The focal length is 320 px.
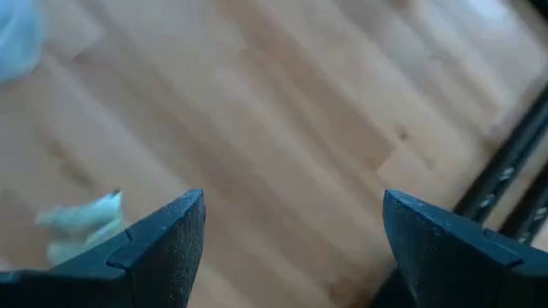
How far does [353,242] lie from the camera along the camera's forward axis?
30.4 centimetres

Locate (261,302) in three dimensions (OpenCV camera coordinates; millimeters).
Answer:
(-11, 128, 281)

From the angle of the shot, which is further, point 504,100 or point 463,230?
point 504,100

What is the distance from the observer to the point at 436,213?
87 millimetres

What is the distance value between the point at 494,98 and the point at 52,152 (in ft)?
1.420

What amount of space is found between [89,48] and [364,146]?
10.18 inches

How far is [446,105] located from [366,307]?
0.712ft

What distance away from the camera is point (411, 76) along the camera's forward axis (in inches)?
13.00

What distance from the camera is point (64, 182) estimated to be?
0.251 metres

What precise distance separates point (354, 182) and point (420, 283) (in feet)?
0.736

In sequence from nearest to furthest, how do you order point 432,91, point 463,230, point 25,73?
point 463,230 < point 25,73 < point 432,91

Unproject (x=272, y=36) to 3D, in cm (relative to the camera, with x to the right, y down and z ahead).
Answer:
(-0.2, -11.0, 29.8)

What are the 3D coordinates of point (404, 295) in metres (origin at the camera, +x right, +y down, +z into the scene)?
(0.118, 0.129, 0.298)

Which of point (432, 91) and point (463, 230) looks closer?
point (463, 230)

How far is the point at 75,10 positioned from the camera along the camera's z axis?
26.0 centimetres

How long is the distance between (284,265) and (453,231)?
0.230m

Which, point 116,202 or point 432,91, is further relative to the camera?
point 432,91

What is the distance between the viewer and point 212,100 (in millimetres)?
282

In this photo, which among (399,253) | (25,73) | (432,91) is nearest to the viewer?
(399,253)

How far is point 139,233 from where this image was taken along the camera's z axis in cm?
7.4

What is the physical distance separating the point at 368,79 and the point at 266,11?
0.390ft

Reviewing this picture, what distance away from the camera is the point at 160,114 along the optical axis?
0.890 ft

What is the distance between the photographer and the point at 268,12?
0.980 ft
